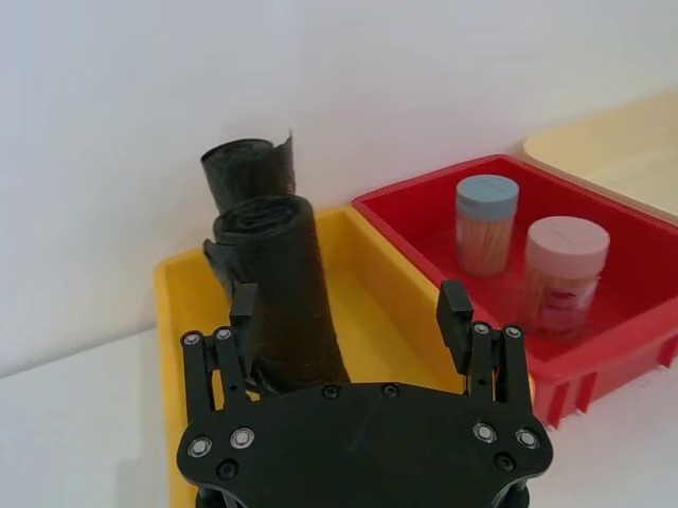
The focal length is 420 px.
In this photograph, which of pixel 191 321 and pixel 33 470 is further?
pixel 191 321

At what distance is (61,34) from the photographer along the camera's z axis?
275 mm

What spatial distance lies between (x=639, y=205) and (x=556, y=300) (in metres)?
0.110

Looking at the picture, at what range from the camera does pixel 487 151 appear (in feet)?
1.485

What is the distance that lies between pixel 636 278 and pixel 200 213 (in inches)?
14.36

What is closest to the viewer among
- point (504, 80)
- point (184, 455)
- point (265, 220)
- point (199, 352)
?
point (184, 455)

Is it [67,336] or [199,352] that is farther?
[67,336]

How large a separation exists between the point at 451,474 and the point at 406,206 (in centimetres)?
34.7

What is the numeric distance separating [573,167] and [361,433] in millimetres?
496

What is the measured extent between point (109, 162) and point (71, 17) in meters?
0.098

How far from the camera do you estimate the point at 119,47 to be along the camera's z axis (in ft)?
0.951

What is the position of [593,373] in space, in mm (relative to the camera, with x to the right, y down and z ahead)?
(144, 65, 235)

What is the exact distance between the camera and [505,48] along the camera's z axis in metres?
0.400

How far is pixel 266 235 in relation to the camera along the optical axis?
0.586 ft

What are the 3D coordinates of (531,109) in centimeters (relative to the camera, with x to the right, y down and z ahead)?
(20.6, -16.1, 44.6)

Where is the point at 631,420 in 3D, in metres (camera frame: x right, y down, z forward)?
(0.184, 0.102, 0.260)

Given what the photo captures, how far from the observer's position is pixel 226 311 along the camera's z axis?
38.7 centimetres

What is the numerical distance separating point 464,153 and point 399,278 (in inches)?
8.11

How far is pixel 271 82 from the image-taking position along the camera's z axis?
1.109ft

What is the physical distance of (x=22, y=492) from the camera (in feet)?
0.904

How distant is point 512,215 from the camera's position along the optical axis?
35.1cm

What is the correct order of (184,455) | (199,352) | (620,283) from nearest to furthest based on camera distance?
(184,455) → (199,352) → (620,283)
